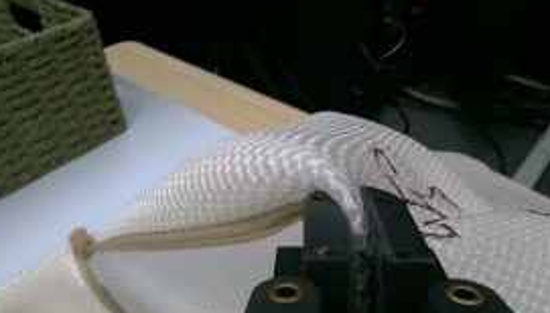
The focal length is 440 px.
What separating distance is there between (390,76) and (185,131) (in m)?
1.292

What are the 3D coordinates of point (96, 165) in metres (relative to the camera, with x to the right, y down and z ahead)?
(-0.167, 0.009, 0.428)

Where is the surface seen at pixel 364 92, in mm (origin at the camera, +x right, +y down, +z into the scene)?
(324, -229, 1589)

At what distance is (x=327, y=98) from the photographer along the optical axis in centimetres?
148.7

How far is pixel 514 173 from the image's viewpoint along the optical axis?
4.616ft

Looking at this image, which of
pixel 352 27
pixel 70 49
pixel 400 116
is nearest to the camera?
pixel 70 49

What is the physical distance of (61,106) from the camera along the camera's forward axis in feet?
1.344

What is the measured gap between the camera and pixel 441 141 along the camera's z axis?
5.177 feet

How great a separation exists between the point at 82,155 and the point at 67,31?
0.115 metres

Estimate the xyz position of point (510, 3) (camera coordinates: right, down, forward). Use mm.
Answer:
(738, -479, 1362)

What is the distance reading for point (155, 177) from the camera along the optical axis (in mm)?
408

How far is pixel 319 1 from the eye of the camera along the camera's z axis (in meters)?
1.312

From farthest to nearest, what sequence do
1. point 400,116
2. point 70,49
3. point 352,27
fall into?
point 400,116, point 352,27, point 70,49

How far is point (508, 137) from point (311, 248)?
1.715 m

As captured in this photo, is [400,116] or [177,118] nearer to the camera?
[177,118]

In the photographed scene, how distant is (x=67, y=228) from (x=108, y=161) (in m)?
0.086

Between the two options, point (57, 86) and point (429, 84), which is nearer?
point (57, 86)

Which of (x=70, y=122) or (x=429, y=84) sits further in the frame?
(x=429, y=84)

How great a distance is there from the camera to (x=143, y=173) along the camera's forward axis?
1.354 ft

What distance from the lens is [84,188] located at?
40.2cm

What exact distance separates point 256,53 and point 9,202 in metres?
1.196

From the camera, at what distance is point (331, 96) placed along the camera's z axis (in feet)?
4.837

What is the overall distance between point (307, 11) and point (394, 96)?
0.614m
